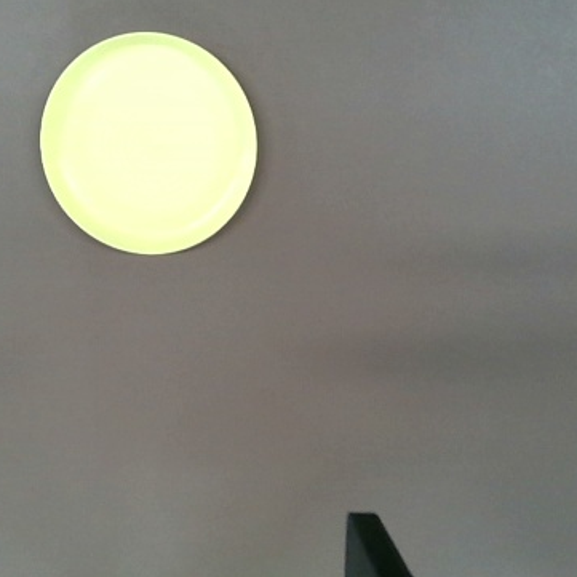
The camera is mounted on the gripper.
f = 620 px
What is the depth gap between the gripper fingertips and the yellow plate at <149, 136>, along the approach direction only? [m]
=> 0.396 meters
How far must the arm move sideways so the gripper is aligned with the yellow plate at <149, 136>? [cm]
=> 4.0 centimeters left
